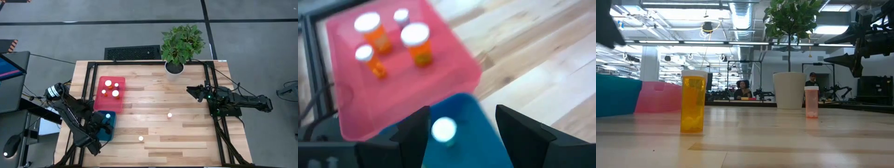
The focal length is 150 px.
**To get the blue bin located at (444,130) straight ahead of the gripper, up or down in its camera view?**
down

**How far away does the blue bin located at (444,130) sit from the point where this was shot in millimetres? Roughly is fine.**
167 millimetres

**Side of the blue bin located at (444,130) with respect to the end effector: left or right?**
left

